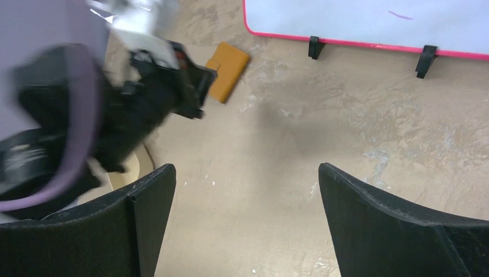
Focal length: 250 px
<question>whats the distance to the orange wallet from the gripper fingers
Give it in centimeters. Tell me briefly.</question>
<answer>The fingertips are 36.9 cm from the orange wallet.</answer>
